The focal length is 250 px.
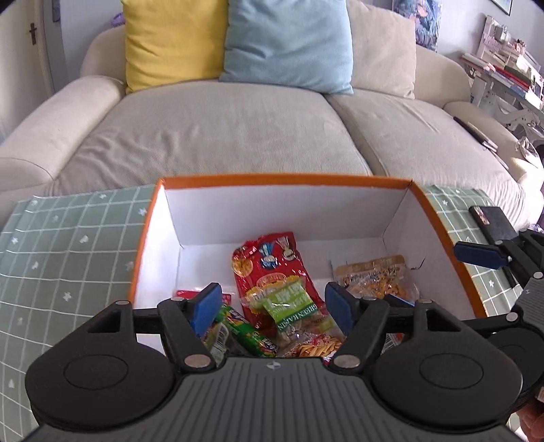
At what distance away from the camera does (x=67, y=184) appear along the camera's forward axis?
1.325 ft

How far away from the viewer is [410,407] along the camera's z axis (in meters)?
0.04

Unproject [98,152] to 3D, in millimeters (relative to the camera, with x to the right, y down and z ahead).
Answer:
(-390, -168, 450)

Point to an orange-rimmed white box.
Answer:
[282, 179]

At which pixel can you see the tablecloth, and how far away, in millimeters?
(68, 245), 300 millimeters

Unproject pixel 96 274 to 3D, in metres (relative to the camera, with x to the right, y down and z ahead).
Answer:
(-0.239, 0.064, 0.278)

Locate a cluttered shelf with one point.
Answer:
(510, 75)

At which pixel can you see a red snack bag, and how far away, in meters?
(269,262), 0.284 meters

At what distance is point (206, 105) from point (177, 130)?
0.14 metres

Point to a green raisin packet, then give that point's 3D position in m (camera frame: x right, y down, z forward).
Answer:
[292,306], at (0.018, 0.071, 0.221)

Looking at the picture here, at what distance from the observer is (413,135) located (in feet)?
2.01

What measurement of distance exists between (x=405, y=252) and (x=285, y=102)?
0.52m

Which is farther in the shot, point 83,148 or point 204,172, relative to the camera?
point 83,148

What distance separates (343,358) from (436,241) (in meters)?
0.24

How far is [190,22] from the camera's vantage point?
613 millimetres

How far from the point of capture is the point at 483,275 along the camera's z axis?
32.6cm

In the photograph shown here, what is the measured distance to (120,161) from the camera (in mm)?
436

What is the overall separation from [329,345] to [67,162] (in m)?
0.69

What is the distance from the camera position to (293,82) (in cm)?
71.7

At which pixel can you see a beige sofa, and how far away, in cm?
(221,129), 51.4 cm

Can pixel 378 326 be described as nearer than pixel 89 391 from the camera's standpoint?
No

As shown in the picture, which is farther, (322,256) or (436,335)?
(322,256)

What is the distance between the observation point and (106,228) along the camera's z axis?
0.33 meters
